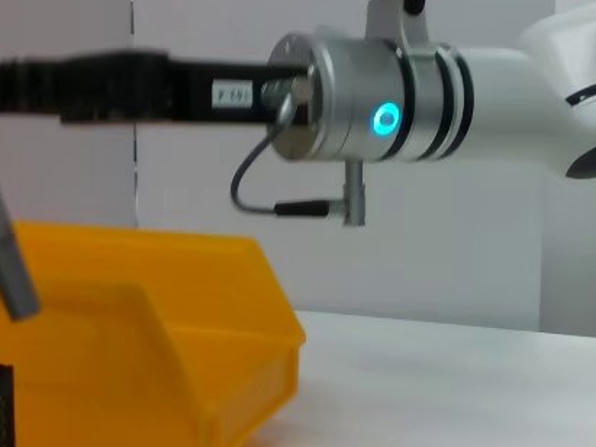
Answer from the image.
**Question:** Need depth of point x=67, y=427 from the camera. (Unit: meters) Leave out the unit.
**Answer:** 0.452

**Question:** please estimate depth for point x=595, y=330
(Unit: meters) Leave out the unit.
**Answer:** 2.372

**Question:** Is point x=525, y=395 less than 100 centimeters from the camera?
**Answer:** yes

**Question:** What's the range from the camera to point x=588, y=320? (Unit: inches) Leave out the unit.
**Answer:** 93.5

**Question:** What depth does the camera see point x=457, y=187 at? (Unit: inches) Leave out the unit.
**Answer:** 31.0

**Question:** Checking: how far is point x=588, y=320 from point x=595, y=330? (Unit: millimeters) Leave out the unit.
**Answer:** 33

